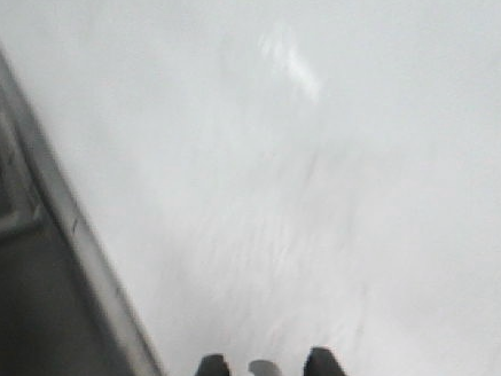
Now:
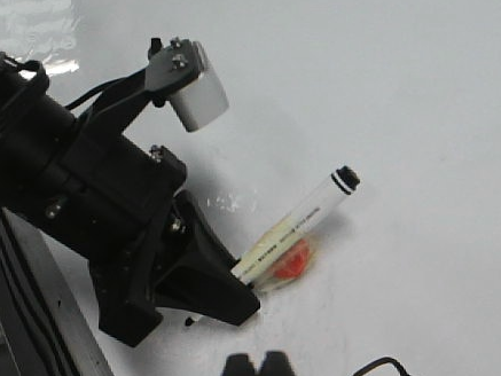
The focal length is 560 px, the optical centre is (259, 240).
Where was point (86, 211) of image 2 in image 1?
moved
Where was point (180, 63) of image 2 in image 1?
moved
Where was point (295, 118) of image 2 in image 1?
[309, 19]
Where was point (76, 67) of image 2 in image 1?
out of view
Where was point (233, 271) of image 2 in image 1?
moved
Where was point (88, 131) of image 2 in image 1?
moved
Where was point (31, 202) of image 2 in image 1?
moved
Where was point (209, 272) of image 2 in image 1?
moved
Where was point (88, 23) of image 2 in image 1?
out of view
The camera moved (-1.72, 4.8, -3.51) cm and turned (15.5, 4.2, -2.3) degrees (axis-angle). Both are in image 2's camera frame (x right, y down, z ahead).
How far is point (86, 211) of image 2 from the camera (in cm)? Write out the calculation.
Same point in image 1: it moved, so can't triangulate
Depth by eye ≈ 26.7 cm
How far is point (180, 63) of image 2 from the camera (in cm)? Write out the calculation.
Same point in image 1: it moved, so can't triangulate
Depth by eye ≈ 24.7 cm
